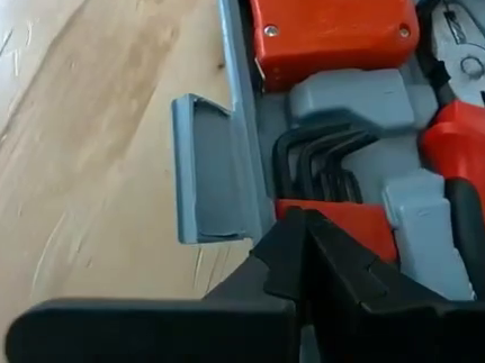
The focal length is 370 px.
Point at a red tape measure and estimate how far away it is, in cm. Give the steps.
Location: (331, 9)
Edge pixels: (253, 26), (414, 8)
Size in pixels = √((414 − 253)² + (26 − 8)²) = 162 px
Physical size ≈ 6.0 cm
Depth = focal length × physical size ÷ size in pixels = 370 × 6.0 ÷ 162 = 13.7 cm
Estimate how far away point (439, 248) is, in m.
0.11
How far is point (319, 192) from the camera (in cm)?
12.5
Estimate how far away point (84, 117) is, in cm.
15.3
